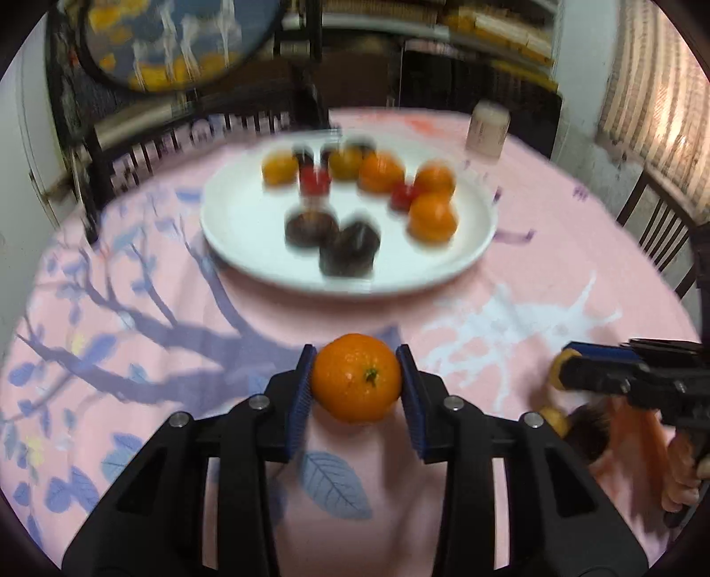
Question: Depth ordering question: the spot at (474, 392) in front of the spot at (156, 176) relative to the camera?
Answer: Yes

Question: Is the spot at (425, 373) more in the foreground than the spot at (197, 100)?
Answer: Yes

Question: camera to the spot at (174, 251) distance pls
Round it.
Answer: ~0.20 m

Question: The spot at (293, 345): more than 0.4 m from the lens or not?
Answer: No

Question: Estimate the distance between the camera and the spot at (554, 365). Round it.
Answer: ~0.12 m

